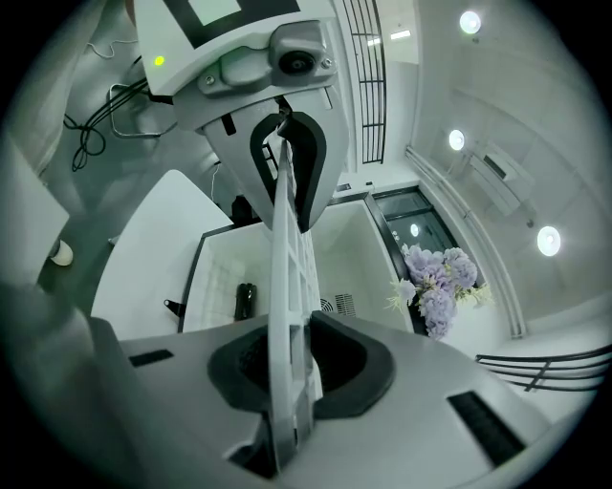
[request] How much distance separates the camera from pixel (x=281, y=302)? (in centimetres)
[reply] approx. 6.4 cm
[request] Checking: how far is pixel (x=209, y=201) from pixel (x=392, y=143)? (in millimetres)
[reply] approx. 5608 mm
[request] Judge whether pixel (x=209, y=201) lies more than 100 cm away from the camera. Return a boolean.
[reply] false
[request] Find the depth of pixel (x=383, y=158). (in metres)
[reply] approx. 4.270 m
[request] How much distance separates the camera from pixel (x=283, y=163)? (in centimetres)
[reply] approx. 11.1 cm
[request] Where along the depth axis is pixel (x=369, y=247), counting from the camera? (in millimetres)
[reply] approx. 283 mm
